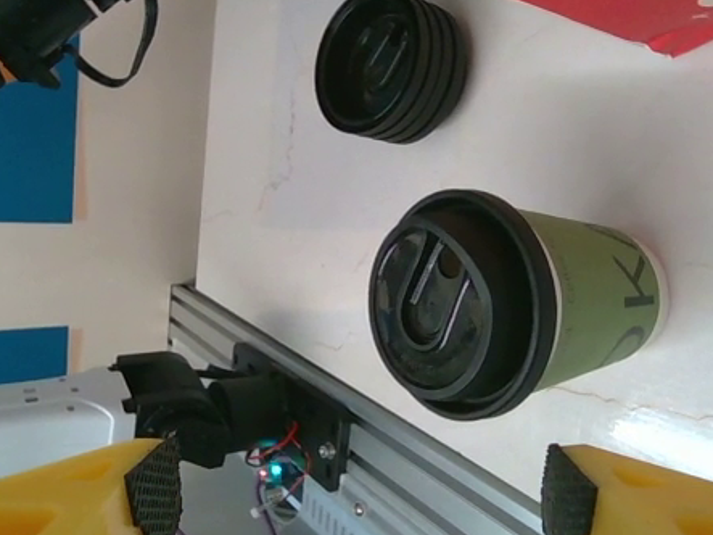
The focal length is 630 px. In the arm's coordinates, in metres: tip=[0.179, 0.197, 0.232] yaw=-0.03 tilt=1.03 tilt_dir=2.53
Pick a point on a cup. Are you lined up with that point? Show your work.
Cup: at (501, 303)
Going straight down, the gripper lands: right of the picture
Error right in the picture: about -0.068 m
Error up in the picture: about 0.017 m
Picture right, in the arm's axes = (cos(yaw), sin(yaw)) = (cos(-0.03), sin(-0.03)) = (1.000, -0.030)
Picture up, in the arm's axes = (-sin(yaw), cos(yaw)) = (0.030, 1.000)
Move = error right * picture right + error up * picture up = -0.068 * (1.000, -0.030) + 0.017 * (0.030, 1.000) = (-0.067, 0.019) m
Goal = tip + move = (0.179, 0.197) + (-0.067, 0.019) = (0.112, 0.216) m
Distance to move = sqrt((-0.067)^2 + 0.019^2) = 0.070 m
Lined up (within 0.02 m)? 0.070 >= 0.02, so no
